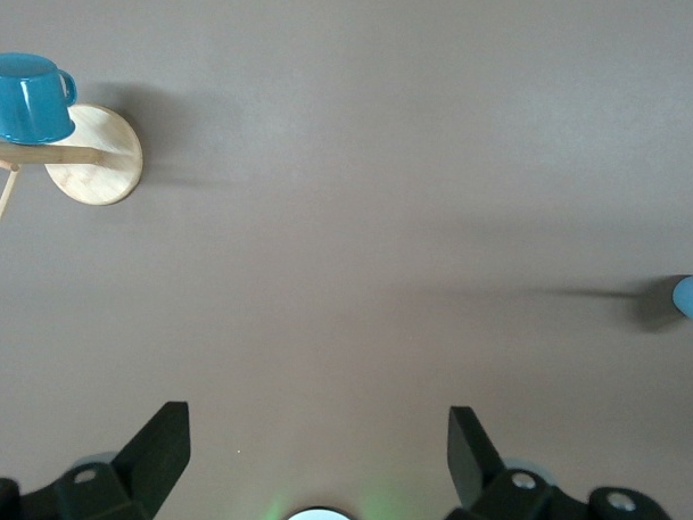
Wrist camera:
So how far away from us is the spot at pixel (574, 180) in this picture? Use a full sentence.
The distance from the camera to the spot at pixel (574, 180) is 59.0cm.
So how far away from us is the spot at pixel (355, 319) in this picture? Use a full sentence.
The distance from the camera to the spot at pixel (355, 319) is 63.5cm.
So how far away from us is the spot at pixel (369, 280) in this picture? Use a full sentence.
The distance from the camera to the spot at pixel (369, 280) is 62.3cm.
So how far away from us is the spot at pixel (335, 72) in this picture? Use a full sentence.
The distance from the camera to the spot at pixel (335, 72) is 56.7cm.
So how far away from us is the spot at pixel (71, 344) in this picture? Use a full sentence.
The distance from the camera to the spot at pixel (71, 344) is 65.0cm.
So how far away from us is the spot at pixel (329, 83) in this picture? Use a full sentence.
The distance from the camera to the spot at pixel (329, 83) is 57.0cm.
